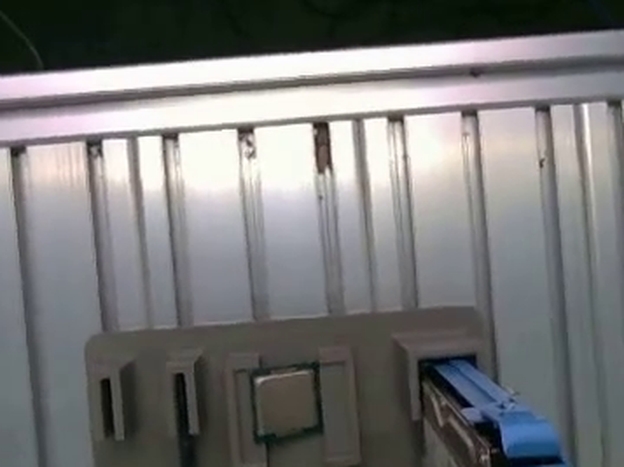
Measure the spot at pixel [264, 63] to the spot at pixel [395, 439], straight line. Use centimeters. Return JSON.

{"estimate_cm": 20.9}

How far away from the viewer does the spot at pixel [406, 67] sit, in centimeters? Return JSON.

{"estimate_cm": 37.0}

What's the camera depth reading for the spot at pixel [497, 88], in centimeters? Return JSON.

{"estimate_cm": 37.2}

